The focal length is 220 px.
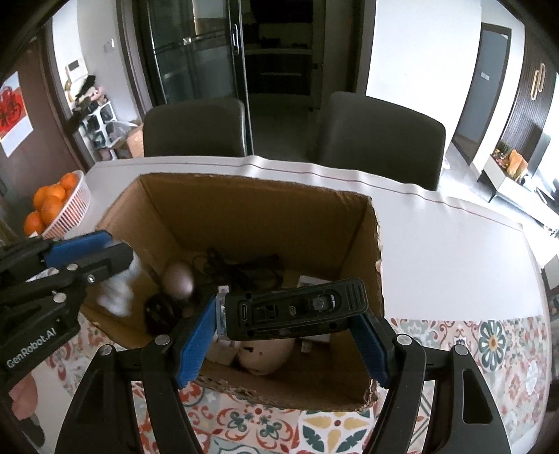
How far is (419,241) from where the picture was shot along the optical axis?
31.5cm

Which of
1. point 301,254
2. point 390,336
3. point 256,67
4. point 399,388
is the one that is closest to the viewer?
point 399,388

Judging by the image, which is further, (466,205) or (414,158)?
(414,158)

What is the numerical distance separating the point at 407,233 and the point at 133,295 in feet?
1.350

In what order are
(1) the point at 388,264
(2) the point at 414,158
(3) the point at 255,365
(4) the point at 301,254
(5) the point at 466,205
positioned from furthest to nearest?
(2) the point at 414,158 → (5) the point at 466,205 → (1) the point at 388,264 → (4) the point at 301,254 → (3) the point at 255,365

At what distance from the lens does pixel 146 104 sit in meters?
1.141

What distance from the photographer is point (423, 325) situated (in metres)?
0.234

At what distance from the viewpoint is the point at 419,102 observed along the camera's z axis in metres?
0.828

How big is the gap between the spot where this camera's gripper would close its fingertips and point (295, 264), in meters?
0.130

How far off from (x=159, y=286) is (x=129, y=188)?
136 millimetres

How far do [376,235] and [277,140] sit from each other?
188.0 centimetres

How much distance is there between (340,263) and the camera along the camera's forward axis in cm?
23.5

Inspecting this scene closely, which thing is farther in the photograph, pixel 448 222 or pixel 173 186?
pixel 448 222

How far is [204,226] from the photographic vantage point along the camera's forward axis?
23.5 centimetres

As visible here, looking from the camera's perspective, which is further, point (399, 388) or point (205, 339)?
point (205, 339)

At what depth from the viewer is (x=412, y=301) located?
25.7 cm

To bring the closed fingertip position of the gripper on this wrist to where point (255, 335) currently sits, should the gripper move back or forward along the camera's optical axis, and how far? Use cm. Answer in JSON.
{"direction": "back", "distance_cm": 2.7}

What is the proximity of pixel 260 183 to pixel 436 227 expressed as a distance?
0.349 m

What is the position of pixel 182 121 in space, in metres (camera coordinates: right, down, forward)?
(-0.268, -0.319, 0.468)

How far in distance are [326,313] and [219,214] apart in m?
0.156

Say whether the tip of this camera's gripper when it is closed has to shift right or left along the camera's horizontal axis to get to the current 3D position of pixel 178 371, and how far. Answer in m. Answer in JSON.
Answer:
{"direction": "left", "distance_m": 0.038}

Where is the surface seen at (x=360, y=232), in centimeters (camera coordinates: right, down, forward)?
(6.6, -0.7, 17.4)

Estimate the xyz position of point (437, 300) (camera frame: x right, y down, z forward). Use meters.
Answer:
(0.232, 0.090, 0.253)

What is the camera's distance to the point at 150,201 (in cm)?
21.3

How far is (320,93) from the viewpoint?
1155mm

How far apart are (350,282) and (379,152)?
1.791ft

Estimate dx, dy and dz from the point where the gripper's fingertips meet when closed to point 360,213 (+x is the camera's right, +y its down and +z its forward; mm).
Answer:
(62, -58, 39)
